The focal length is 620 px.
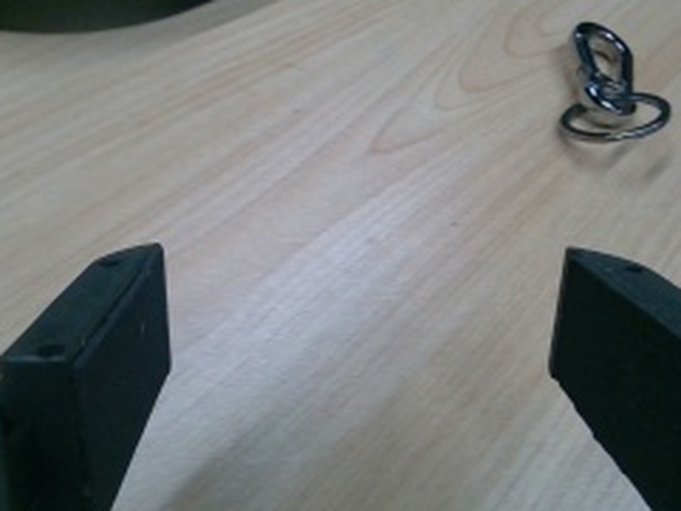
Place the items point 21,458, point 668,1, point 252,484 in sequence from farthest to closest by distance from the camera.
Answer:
point 668,1 > point 252,484 > point 21,458

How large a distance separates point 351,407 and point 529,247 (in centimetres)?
6.7

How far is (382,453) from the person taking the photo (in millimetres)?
123

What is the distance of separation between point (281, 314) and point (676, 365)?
8.4 centimetres

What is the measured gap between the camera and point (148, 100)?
18.1cm

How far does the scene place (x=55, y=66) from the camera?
186 mm

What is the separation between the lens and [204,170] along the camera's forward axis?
0.166 metres

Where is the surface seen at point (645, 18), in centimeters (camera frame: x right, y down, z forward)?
(11.8, -9.2, 24.3)

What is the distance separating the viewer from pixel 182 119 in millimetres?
177

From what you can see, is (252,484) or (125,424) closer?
(125,424)

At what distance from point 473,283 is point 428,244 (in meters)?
0.015

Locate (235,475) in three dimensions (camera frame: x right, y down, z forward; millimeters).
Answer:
(-20, 42, 117)

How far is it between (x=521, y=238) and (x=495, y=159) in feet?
0.099

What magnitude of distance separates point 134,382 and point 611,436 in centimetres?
6.7

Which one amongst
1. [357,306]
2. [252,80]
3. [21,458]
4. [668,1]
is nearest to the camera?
[21,458]

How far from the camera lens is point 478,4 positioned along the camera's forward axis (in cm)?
23.7

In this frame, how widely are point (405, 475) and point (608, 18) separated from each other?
20.1cm

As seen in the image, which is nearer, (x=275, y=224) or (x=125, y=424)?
(x=125, y=424)

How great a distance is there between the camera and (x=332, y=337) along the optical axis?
0.138 metres

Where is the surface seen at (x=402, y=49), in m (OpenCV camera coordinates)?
(0.021, -0.071, 0.212)

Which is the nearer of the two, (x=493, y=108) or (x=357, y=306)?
(x=357, y=306)

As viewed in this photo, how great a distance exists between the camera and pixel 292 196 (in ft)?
0.536

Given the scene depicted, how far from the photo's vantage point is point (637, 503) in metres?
0.123
